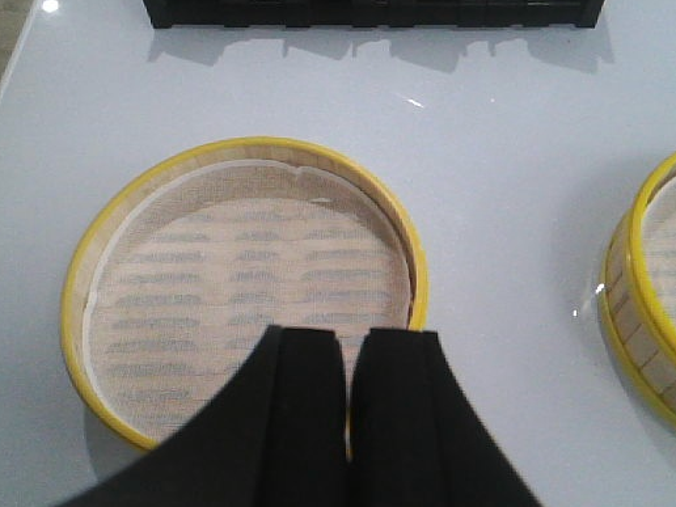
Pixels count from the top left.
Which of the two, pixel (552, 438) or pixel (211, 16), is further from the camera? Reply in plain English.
Of the pair pixel (552, 438) and pixel (211, 16), the one farther out is pixel (211, 16).
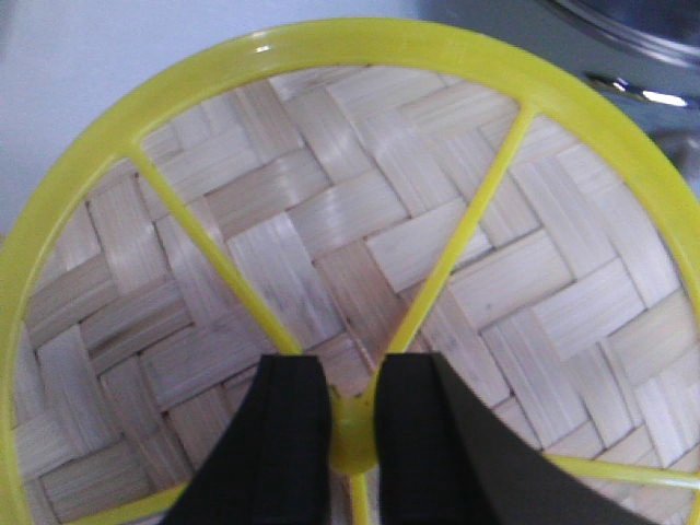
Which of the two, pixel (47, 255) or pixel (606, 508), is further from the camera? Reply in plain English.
Of the pair pixel (47, 255) and pixel (606, 508), the one farther out is pixel (47, 255).
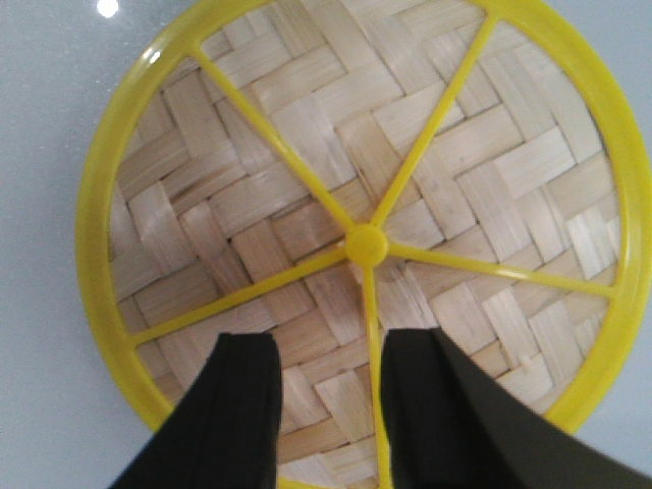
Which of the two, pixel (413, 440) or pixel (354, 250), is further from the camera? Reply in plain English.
Of the pair pixel (413, 440) and pixel (354, 250), the one farther out is pixel (354, 250).
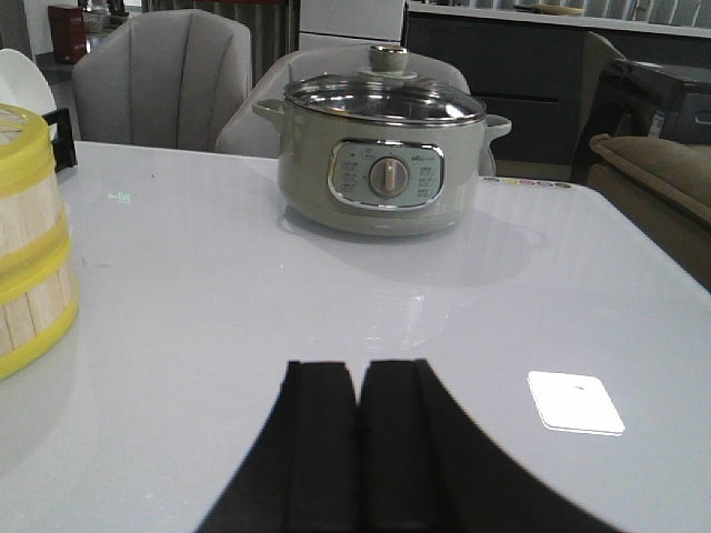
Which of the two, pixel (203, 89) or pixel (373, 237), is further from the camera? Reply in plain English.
Of the pair pixel (203, 89) and pixel (373, 237), the one farther out is pixel (203, 89).
